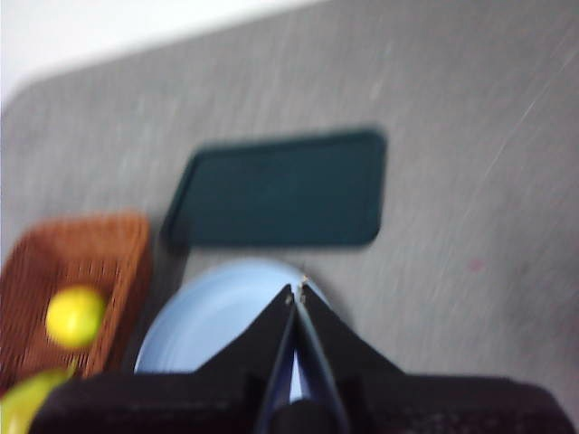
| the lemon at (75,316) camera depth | 41.9 cm |
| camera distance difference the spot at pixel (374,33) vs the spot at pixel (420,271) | 19.6 cm |
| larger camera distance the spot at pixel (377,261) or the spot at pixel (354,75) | the spot at pixel (354,75) |
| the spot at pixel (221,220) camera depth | 47.1 cm |
